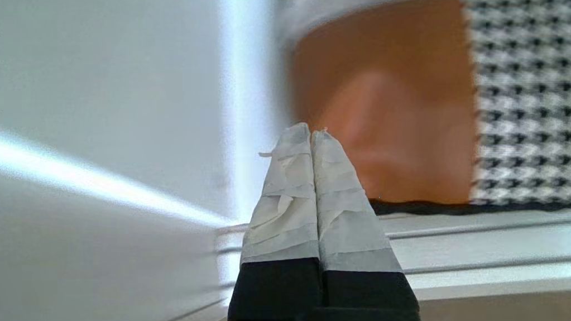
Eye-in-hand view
please estimate depth for point (x=385, y=33)
Measure in m. Round it. Return JSON.
Answer: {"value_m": 0.36}
please estimate depth for point (x=471, y=148)
Measure in m. Round it. Return JSON.
Answer: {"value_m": 0.34}
please estimate depth for point (x=512, y=104)
Measure in m. Round it. Return JSON.
Answer: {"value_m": 0.34}
please estimate depth for point (x=545, y=19)
Measure in m. Round it. Return JSON.
Answer: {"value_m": 0.34}
please estimate depth for point (x=388, y=30)
Measure in m. Round it. Return JSON.
Answer: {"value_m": 0.36}
please estimate depth for point (x=339, y=37)
Measure in m. Round it. Return JSON.
Answer: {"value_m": 0.38}
Give the 3D distance separating point (x=451, y=26) and point (x=385, y=33). Measure in m. Round it. Return JSON.
Answer: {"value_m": 0.06}
In this picture, how far from the camera is point (x=451, y=26) in m? Round it. Return JSON.
Answer: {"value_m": 0.35}
